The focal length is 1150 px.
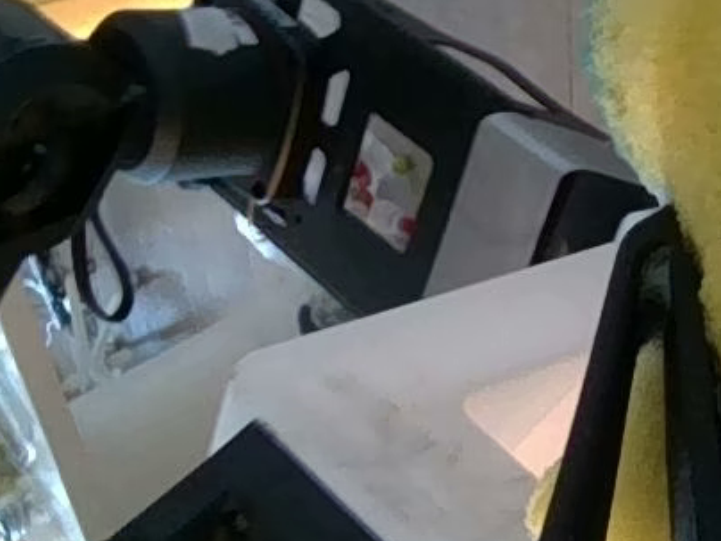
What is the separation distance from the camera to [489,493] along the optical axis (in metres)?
0.293

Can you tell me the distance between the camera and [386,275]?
60.5 centimetres

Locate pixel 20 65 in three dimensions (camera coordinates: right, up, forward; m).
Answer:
(-0.132, 0.082, 0.499)

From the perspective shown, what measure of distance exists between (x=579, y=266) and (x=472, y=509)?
0.499ft

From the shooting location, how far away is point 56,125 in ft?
1.714

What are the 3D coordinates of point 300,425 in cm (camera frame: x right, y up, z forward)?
(-1.4, -4.0, 30.4)

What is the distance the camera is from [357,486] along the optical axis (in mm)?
287

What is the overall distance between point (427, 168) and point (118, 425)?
1.253 metres

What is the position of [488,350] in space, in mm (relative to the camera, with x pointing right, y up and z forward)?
(40, -25, 353)

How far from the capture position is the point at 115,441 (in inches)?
66.25

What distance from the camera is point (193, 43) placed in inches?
23.42

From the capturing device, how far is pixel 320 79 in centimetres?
61.7

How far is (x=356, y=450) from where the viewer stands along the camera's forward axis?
0.299 m

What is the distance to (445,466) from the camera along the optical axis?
0.300 meters
